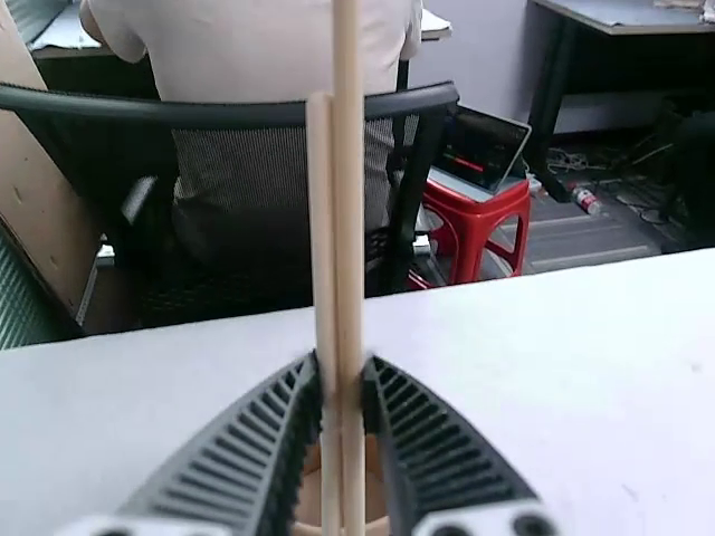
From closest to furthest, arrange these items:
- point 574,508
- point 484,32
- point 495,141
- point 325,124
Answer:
point 325,124 → point 574,508 → point 495,141 → point 484,32

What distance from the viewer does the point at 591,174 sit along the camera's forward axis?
2163 millimetres

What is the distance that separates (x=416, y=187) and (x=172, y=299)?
40.8 cm

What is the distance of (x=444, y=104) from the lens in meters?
0.55

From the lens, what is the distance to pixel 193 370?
456 millimetres

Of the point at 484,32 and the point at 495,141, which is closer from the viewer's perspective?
the point at 495,141

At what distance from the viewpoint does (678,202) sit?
1.91 m

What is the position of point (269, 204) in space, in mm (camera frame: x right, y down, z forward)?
(-125, -92, 703)

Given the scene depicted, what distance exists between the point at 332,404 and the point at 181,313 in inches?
27.03

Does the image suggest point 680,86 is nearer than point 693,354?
No

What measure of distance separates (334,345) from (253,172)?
571mm

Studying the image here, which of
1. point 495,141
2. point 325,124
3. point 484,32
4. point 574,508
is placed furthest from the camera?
point 484,32

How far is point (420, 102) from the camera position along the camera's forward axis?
542 mm

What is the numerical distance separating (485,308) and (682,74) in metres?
2.31

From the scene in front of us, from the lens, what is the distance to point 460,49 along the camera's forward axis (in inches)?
79.47

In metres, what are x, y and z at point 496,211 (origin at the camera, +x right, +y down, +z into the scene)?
(0.364, -0.156, 1.336)

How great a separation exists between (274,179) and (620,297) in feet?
1.44

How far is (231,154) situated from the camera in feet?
2.13

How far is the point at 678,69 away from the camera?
7.161ft

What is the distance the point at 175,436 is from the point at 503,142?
47.06 inches

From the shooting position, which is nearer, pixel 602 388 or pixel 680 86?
pixel 602 388

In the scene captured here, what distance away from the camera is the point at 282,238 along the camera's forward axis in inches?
29.68

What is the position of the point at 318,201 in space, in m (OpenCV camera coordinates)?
(-0.010, -0.017, 0.121)
